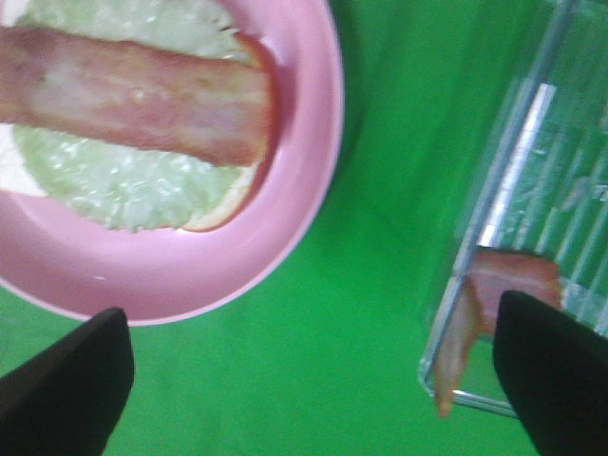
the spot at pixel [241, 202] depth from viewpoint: 22.7 centimeters
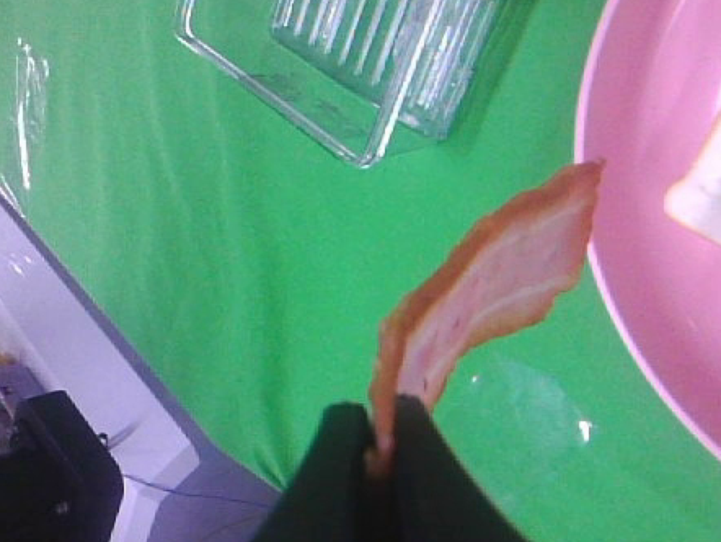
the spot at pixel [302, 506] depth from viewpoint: 8.9 centimeters
